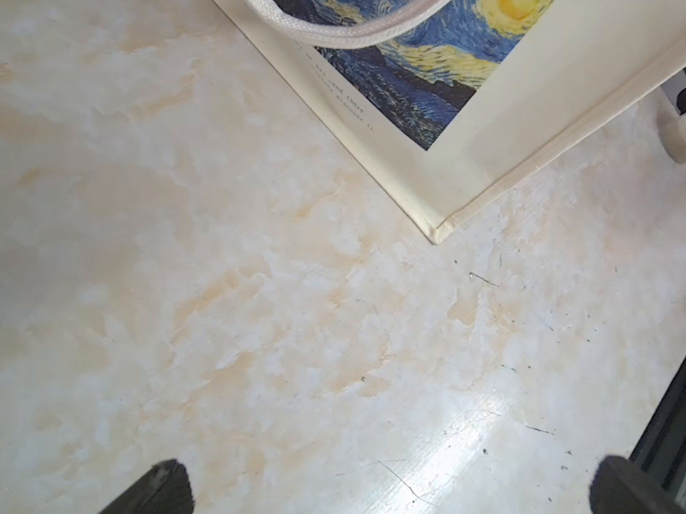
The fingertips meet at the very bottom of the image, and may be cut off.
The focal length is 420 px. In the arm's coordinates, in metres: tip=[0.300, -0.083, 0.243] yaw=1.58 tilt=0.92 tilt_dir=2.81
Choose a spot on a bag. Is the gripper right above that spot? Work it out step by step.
Bag: pixel (597, 46)
Spot straight below the gripper: (254, 446)
Gap right in the picture ~ 0.133 m
Gap up in the picture ~ 0.190 m
Picture right, in the arm's axes = (cos(yaw), sin(yaw)) = (cos(1.58), sin(1.58)) = (-0.009, 1.000)
Picture up, in the arm's axes = (-sin(yaw), cos(yaw)) = (-1.000, -0.009)
Move = gap right * picture right + gap up * picture up = 0.133 * (-0.009, 1.000) + 0.190 * (-1.000, -0.009) = (-0.191, 0.131) m
Goal = tip + move = (0.300, -0.083) + (-0.191, 0.131) = (0.109, 0.048) m
Distance to move = sqrt((-0.191)**2 + 0.131**2) = 0.232 m
Lined up (within 0.02 m)? 0.232 >= 0.02, so no
